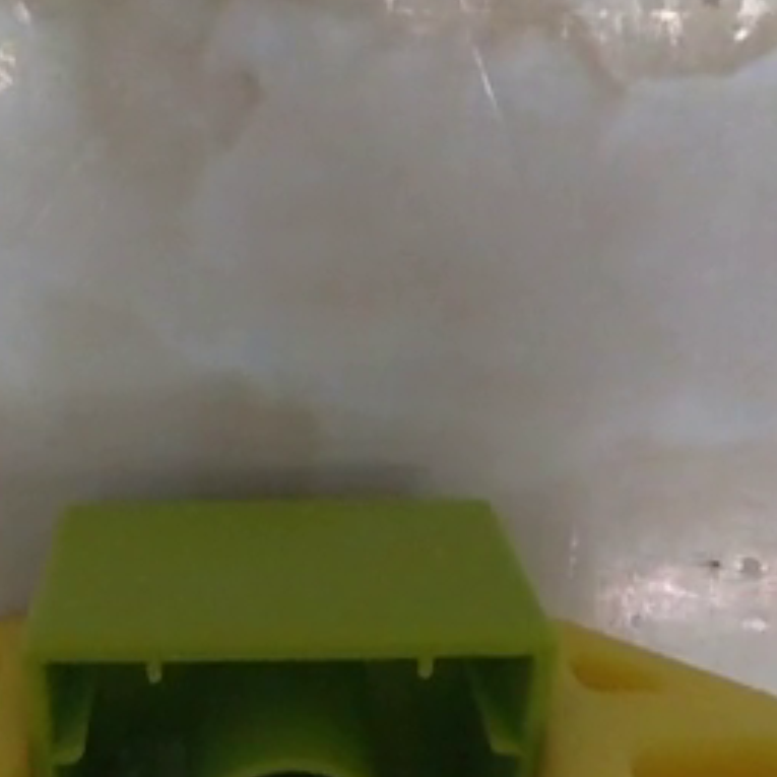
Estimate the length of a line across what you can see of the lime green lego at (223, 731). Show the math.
True span ≈ 3.1 cm
Opposite edges: (31, 731), (540, 731)
Span in the image = 540 − 31 = 509 px
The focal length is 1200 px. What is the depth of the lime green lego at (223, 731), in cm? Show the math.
Distance from the camera = focal length × true span / span in the image = 1200 × 3.1 / 509 = 7.3 cm
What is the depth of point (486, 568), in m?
0.08
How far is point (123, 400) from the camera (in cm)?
9.1
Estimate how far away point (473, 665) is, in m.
0.08
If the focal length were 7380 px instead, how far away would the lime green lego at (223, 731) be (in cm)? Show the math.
Distance from the camera = focal length × true span / span in the image = 7380 × 3.1 / 509 = 44.9 cm
